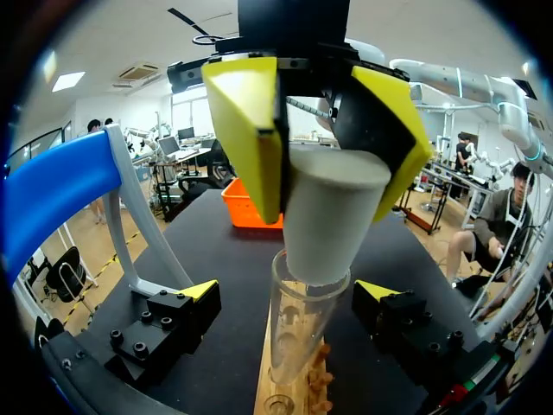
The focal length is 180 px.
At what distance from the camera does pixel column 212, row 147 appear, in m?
about 1.27 m
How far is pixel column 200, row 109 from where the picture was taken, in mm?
about 4474 mm
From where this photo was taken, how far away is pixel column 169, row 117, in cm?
about 466 cm
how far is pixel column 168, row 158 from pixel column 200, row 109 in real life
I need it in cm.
about 424 cm
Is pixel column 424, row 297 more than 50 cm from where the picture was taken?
no
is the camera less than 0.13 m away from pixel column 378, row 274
no
